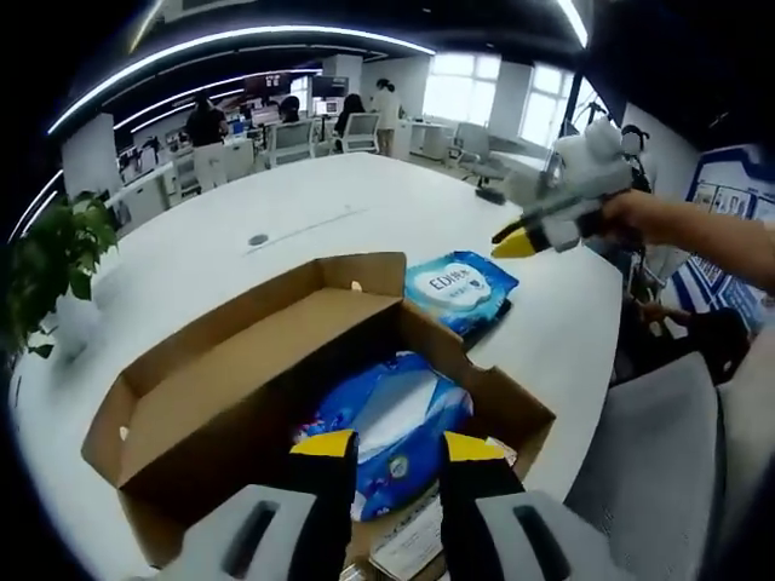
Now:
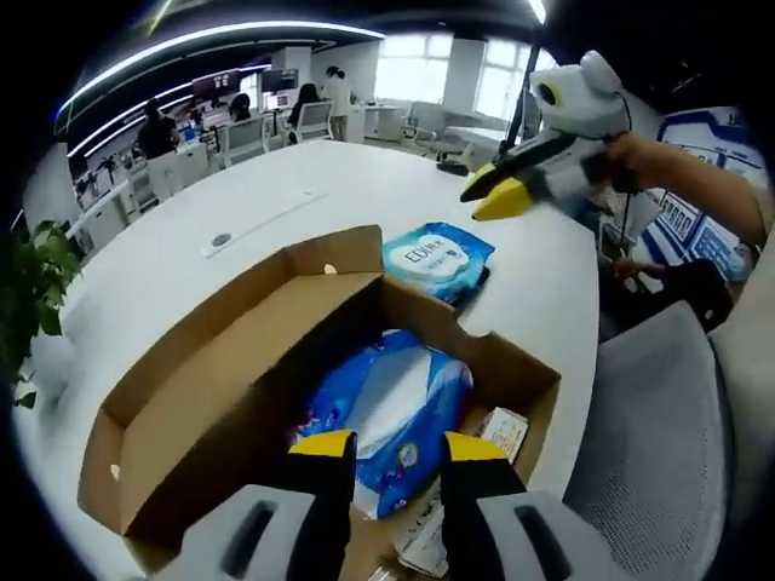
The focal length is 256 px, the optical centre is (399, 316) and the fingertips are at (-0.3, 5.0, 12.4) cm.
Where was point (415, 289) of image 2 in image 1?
[431, 318]
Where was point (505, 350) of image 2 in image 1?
[506, 385]
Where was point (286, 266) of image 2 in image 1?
[317, 276]
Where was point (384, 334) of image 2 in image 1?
[397, 354]
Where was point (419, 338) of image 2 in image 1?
[429, 362]
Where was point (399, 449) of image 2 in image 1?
[390, 460]
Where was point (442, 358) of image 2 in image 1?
[447, 384]
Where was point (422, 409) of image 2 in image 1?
[419, 428]
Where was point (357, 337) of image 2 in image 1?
[372, 353]
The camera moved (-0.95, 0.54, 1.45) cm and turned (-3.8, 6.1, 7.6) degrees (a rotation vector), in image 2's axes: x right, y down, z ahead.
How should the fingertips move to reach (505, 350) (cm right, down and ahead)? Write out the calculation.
In image 1: (506, 385)
Lens distortion: too large to triangulate
Estimated depth ≈ 16.1 cm
Right of the camera ≈ 7.2 cm
Down from the camera ≈ 2.3 cm
Offset = (right, down, depth) - fingertips = (7.2, 2.3, 16.1) - (-0.3, 5.0, 12.4) = (7.5, -2.7, 3.7) cm
Would closing now pinch that exact spot? no
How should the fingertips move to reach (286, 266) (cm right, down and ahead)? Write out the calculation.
In image 1: (317, 276)
Lens distortion: small
Without the rotation = (317, 276) rotated by (3.8, -6.1, -7.6) degrees = (279, 270)
Shift in x = 279 - 286 = -7 px, too small to triangulate
Estimated depth ≈ 27.7 cm
Right of the camera ≈ -13.4 cm
Down from the camera ≈ -5.8 cm
Offset = (right, down, depth) - fingertips = (-13.4, -5.8, 27.7) - (-0.3, 5.0, 12.4) = (-13.1, -10.8, 15.3) cm
Would closing now pinch that exact spot? no
